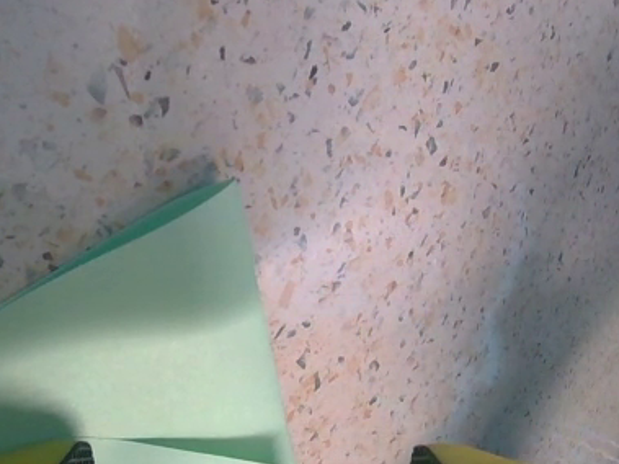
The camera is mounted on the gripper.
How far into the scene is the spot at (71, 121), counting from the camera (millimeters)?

75 mm.

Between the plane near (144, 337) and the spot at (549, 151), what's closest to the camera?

The plane near (144, 337).

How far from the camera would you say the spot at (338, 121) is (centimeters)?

11.5 cm.

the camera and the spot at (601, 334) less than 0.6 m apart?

Yes.

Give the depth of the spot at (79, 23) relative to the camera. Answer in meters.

0.072 m.

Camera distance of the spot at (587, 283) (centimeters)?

26.8 cm.

